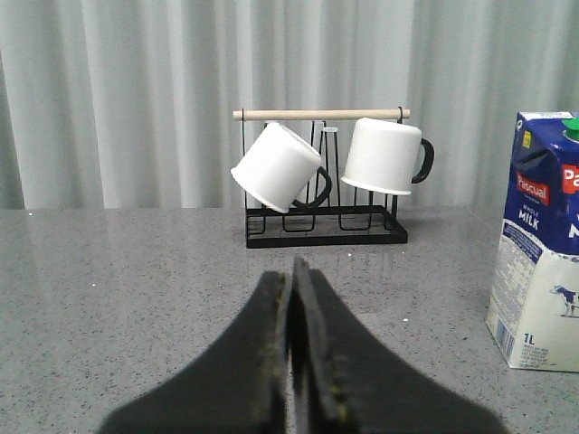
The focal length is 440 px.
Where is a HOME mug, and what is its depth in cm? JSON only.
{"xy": [274, 171], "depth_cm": 54.9}
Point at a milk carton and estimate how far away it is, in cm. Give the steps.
Location: (534, 309)
Opposite edges: (532, 113), (532, 368)
Apparent span = 368 − 113 = 255 px
True span ≈ 20.9 cm
Distance = focal length × true span ÷ apparent span = 440 × 20.9 ÷ 255 = 36.1 cm
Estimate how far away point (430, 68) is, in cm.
73.9
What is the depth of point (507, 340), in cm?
38.5
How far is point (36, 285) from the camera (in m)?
0.510
